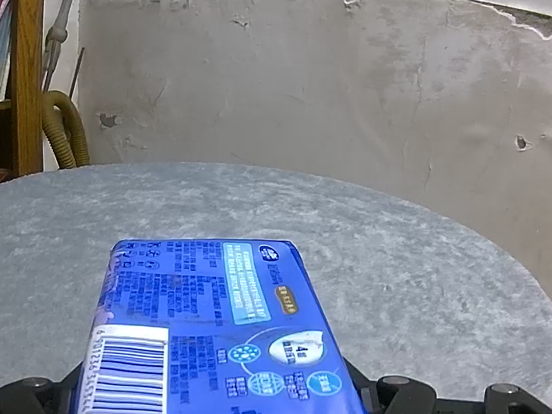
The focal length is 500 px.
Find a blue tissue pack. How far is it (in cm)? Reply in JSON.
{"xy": [213, 354], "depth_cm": 10.8}
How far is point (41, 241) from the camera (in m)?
0.420
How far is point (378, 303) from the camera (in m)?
0.356
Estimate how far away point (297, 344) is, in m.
0.112
